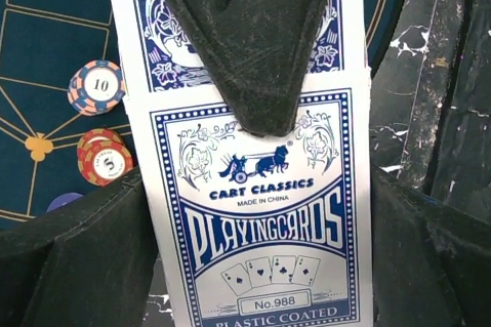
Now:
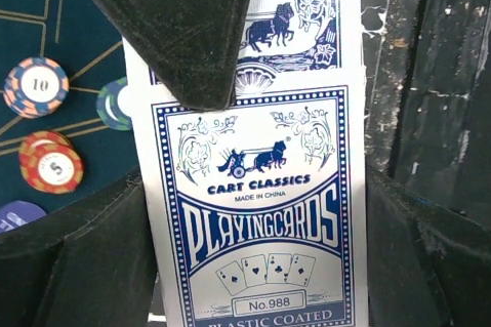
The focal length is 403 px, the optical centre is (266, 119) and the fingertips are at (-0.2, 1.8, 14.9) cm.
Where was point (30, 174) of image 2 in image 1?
[85, 168]
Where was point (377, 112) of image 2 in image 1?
[416, 128]
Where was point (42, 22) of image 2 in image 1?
[106, 28]
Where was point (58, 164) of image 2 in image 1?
[111, 160]
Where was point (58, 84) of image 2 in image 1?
[117, 85]
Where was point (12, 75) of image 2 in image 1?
[77, 75]
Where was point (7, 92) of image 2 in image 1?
[71, 91]
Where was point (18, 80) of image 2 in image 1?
[82, 80]
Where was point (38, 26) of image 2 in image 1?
[102, 31]
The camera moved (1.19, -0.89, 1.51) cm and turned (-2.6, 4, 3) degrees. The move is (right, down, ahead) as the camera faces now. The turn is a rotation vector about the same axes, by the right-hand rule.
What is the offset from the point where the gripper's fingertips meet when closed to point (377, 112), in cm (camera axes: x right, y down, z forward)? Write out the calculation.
Same point in image 1: (416, 128)
Lens distortion: small
Corrected for the turn = (416, 128) rotated by (2.6, -4, -3) degrees = (385, 103)
Disparity in y = 103 - 112 = -9 px, too small to triangulate
Depth: about 37.7 cm
Right of the camera = (x - centre x) * depth / focal length = (377 - 266) * 37.7 / 403 = 10.4 cm
Down from the camera = (y - centre y) * depth / focal length = (112 - 119) * 37.7 / 403 = -0.7 cm
From the fingertips = (right, down, depth) - fingertips = (10.4, -0.7, 37.7) - (-0.2, 1.8, 14.9) = (10.6, -2.5, 22.8) cm
Would closing now pinch that exact spot? no
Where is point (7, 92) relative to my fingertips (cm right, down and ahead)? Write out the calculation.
Same point in image 1: (71, 91)
Lens distortion: small, but the parallax is too slight for a reliable depth
Depth: about 30.8 cm
Right of the camera: about -20.0 cm
Down from the camera: about -2.0 cm
From the fingertips = (right, down, depth) - fingertips = (-20.0, -2.0, 30.8) - (-0.2, 1.8, 14.9) = (-19.8, -3.8, 15.9) cm
Would closing now pinch that exact spot? no
